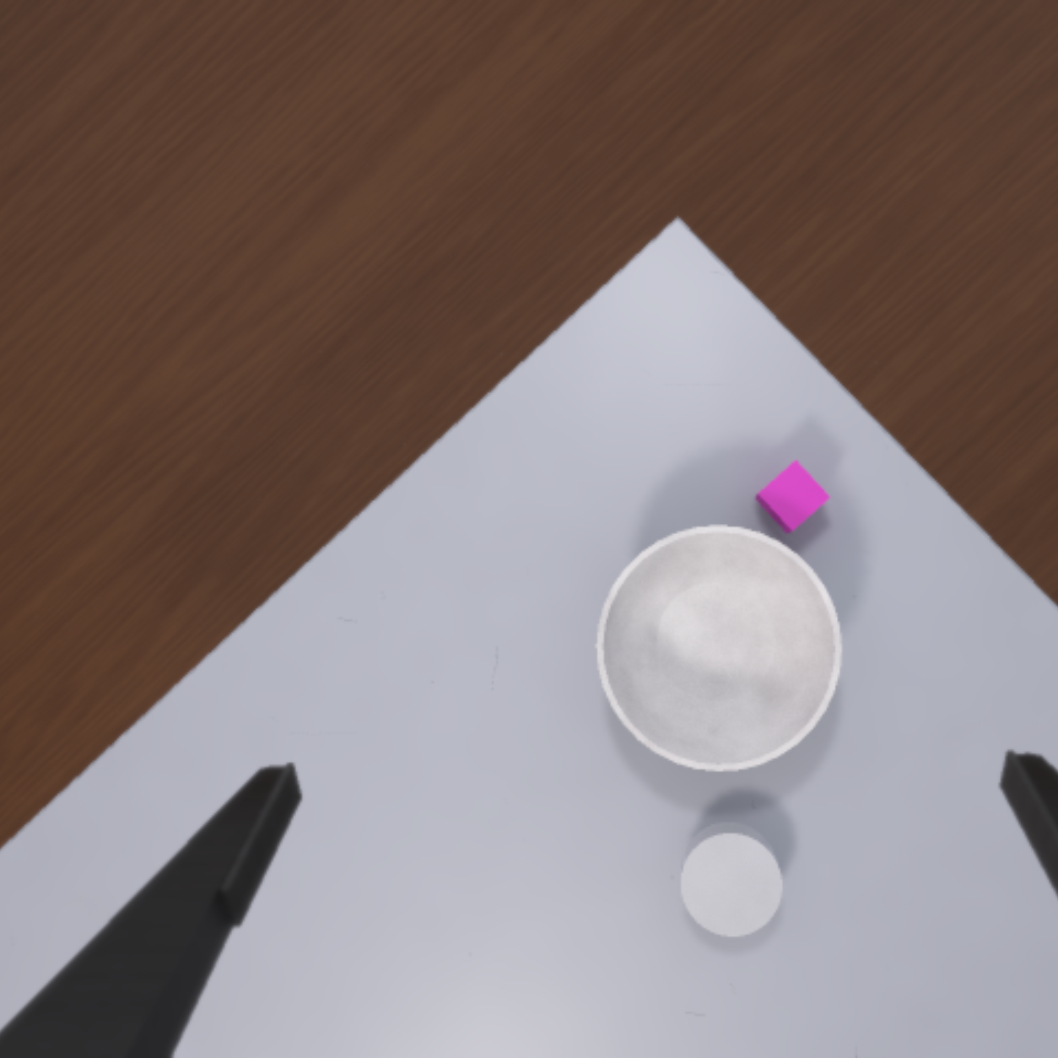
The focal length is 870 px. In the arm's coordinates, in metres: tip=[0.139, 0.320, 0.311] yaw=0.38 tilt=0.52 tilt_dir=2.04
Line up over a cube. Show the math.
Cube: pixel (792, 497)
Going straight down, the gripper lands at: (682, 625)
Gap right in the image ≈ 0.055 m
Gap up in the image ≈ 0.061 m
Image right, in the arm's axes = (cos(yaw), sin(yaw)) = (cos(0.38), sin(0.38)) = (0.929, 0.371)
Image up, in the arm's axes = (-sin(yaw), cos(yaw)) = (-0.371, 0.929)
Move = gap right · image right + gap up · image up = 0.055 · (0.929, 0.371) + 0.061 · (-0.371, 0.929) = (0.028, 0.077) m
Target = tip + move = (0.139, 0.320) + (0.028, 0.077) = (0.167, 0.397) m
Length of the move = √(0.028² + 0.077²) = 0.082 m
Already lined up (within 0.02 m)? 0.082 ≥ 0.02, so no
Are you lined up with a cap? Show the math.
Cap: pixel (730, 880)
Going straight down, the gripper lands at: (682, 625)
Gap right in the image ≈ 0.020 m
Gap up in the image ≈ -0.121 m
Image right, in the arm's axes = (cos(yaw), sin(yaw)) = (cos(0.38), sin(0.38)) = (0.929, 0.371)
Image up, in the arm's axes = (-sin(yaw), cos(yaw)) = (-0.371, 0.929)
Move = gap right · image right + gap up · image up = 0.020 · (0.929, 0.371) + (-0.121) · (-0.371, 0.929) = (0.063, -0.105) m
Target = tip + move = (0.139, 0.320) + (0.063, -0.105) = (0.202, 0.215) m
Length of the move = √(0.063² + (-0.105)²) = 0.122 m
Lined up (within 0.02 m)? 0.122 ≥ 0.02, so no
